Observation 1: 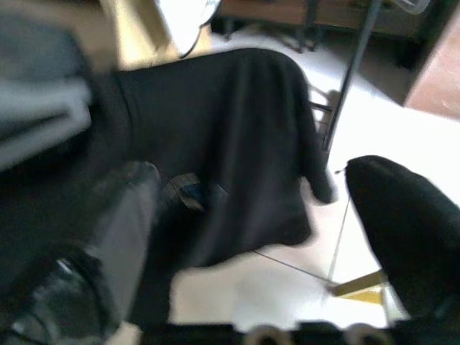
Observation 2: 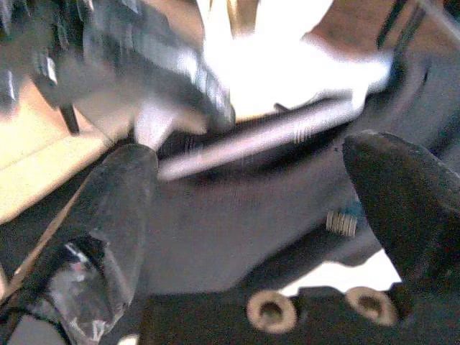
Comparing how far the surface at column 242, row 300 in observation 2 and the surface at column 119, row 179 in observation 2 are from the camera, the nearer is the surface at column 242, row 300 in observation 2.
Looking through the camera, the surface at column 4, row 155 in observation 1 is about 152 millimeters away.
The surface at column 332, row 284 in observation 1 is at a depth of 742 millimeters.
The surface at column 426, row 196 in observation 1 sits 70 millimeters from the camera.
